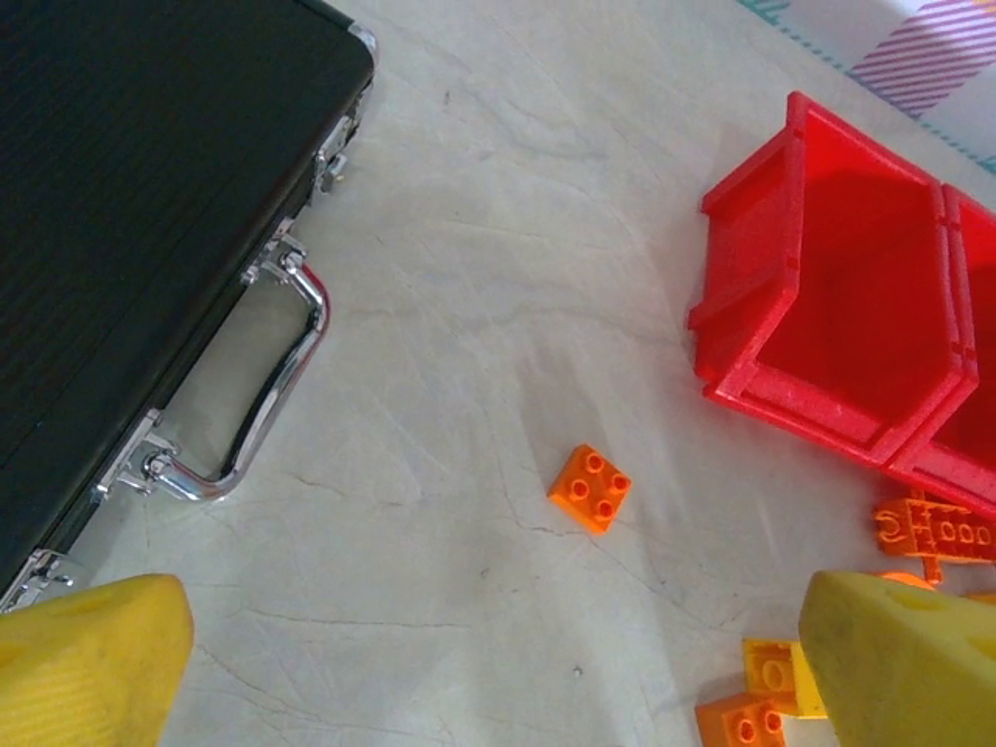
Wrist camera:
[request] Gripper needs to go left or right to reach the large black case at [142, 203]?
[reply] left
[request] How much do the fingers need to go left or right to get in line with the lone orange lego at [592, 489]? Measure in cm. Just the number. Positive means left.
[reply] -4.9
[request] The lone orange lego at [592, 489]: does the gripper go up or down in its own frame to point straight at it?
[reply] down
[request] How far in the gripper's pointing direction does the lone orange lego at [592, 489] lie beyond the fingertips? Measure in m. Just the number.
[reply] 0.170
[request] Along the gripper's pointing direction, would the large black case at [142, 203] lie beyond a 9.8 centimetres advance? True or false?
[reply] True.
